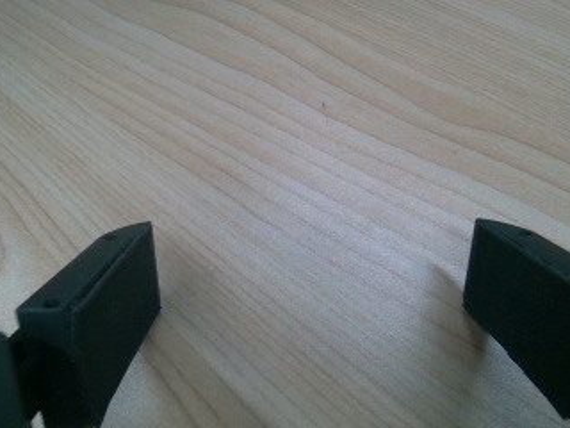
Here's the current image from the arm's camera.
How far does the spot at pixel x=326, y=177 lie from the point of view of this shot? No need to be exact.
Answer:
About 12 cm from the camera.
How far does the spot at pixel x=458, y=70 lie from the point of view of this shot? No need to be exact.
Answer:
About 14 cm from the camera.
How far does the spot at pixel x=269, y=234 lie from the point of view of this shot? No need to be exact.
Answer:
About 11 cm from the camera.
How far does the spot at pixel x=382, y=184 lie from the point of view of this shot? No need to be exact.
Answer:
About 12 cm from the camera.
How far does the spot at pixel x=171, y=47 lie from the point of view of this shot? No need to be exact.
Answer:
About 15 cm from the camera.
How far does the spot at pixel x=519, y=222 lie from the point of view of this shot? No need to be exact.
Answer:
About 11 cm from the camera.
